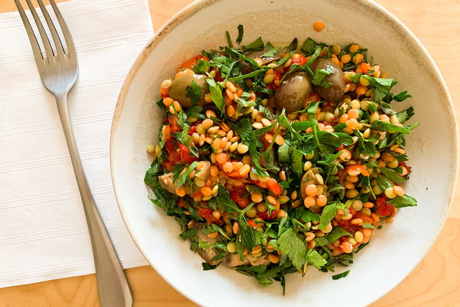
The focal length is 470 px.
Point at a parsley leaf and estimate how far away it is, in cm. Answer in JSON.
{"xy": [389, 127], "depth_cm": 25.9}
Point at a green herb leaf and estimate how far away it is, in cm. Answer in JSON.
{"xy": [293, 247], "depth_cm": 26.1}
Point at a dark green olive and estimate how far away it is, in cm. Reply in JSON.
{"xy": [331, 78], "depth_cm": 26.3}
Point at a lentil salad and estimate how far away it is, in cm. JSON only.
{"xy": [281, 156], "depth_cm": 25.8}
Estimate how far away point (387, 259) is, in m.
0.28
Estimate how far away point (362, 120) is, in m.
0.27
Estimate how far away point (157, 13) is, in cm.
31.4
